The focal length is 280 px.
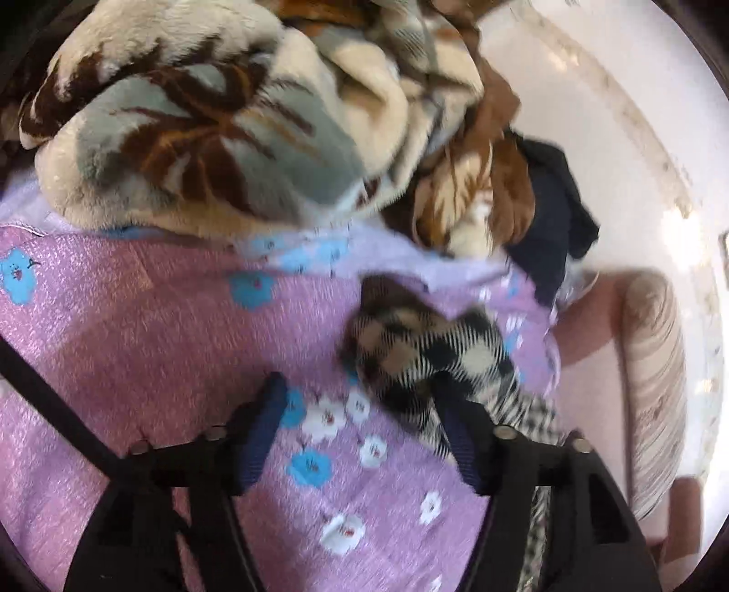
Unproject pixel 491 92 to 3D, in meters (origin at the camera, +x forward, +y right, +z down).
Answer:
(0.164, 0.108, -0.178)

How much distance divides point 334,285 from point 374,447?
3.98 inches

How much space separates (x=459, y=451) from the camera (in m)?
0.08

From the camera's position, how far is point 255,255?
0.14 metres

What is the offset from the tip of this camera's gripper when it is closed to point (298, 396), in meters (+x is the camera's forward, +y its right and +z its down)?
(0.003, -0.032, 0.011)

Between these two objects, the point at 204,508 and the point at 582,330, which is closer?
the point at 204,508

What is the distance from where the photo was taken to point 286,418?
125 millimetres

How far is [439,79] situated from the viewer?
0.14 meters

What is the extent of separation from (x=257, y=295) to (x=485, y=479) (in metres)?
0.12

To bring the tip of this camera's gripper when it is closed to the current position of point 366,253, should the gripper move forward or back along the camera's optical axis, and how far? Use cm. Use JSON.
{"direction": "forward", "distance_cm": 6.1}

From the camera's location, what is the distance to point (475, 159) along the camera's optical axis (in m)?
0.20

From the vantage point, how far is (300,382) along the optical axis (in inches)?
5.41

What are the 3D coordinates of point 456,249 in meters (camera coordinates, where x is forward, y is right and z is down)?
(0.259, 0.092, -0.055)

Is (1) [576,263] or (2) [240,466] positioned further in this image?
(1) [576,263]

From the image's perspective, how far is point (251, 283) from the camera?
13.3 cm

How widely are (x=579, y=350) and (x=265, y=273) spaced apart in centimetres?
62.9

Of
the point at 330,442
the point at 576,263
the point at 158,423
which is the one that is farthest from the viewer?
the point at 576,263

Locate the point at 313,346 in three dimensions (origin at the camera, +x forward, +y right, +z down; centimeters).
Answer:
(14.8, -2.6, 2.2)

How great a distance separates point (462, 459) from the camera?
0.253ft

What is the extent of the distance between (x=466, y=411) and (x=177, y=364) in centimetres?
11.5

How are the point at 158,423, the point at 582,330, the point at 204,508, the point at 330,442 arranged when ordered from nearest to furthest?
the point at 204,508 → the point at 158,423 → the point at 330,442 → the point at 582,330

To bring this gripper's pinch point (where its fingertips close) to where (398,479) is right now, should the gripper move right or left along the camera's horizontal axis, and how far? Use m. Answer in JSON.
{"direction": "right", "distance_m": 0.024}

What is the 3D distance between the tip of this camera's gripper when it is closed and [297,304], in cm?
5.2

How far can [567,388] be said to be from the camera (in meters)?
0.49

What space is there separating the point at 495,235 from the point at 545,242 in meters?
0.12

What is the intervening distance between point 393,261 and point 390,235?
0.02 metres

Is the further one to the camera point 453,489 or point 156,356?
point 453,489
